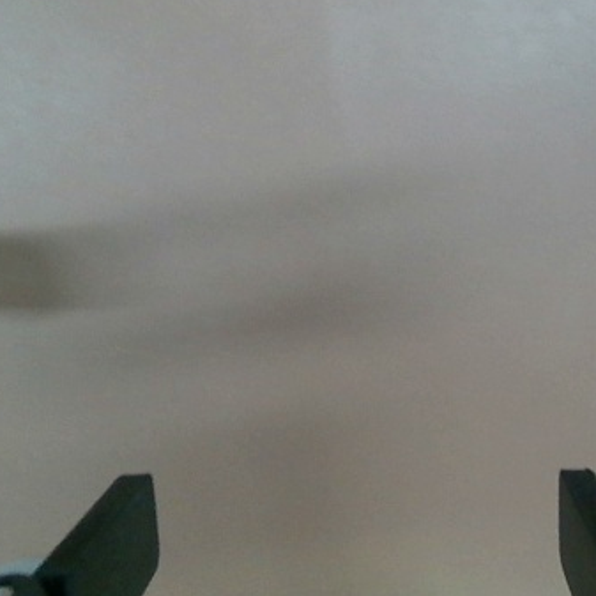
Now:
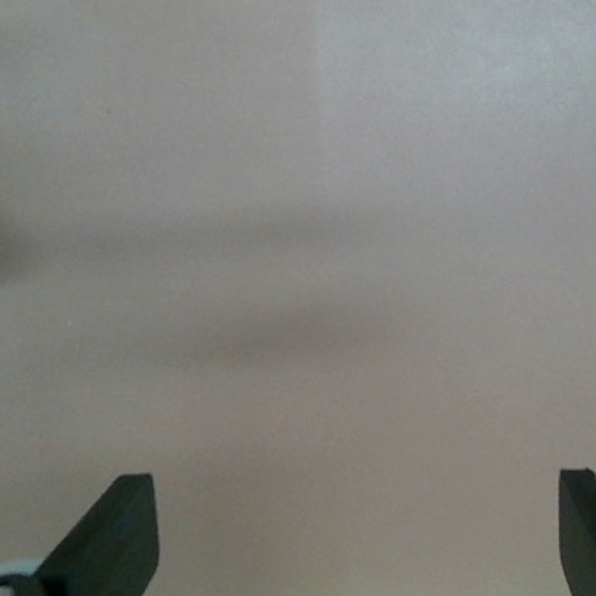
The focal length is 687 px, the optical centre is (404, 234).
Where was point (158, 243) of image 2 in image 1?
[197, 262]
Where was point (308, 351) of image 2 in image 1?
[357, 353]
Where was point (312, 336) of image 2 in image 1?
[359, 339]
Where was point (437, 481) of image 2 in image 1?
[501, 470]
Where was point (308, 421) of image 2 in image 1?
[365, 422]
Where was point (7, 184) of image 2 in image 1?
[45, 220]
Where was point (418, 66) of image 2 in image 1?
[436, 54]
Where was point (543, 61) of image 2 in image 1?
[567, 32]
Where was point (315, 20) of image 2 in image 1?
[326, 19]
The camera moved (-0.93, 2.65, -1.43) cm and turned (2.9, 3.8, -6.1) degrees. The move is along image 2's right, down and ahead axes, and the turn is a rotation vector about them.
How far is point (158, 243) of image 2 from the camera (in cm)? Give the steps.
In image 1: (197, 262)
Lens distortion: small
With the camera's turn undone = (197, 262) rotated by (-2.9, -3.8, 6.1) degrees = (142, 273)
Parallax in y = 273 - 243 = 30 px
Pixels from centre = 273 - 234 = 39 px
Depth = (focal length · move down - pixels from centre · move ahead) / parallax = (687 · 2.65 - 39 · (-1.43)) / 30 = (1820.55 - (-55.77)) / 30 = 1876.32 / 30 = 62.5 cm
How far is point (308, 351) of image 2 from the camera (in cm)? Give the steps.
In image 1: (357, 353)
Lens distortion: small
With the camera's turn undone = (357, 353) rotated by (-2.9, -3.8, 6.1) degrees = (296, 382)
Parallax in y = 382 - 351 = 31 px
Pixels from centre = 382 - 234 = 148 px
Depth = (focal length · move down - pixels from centre · move ahead) / parallax = (687 · 2.65 - 148 · (-1.43)) / 31 = (1820.55 - (-211.64)) / 31 = 2032.19 / 31 = 65.6 cm
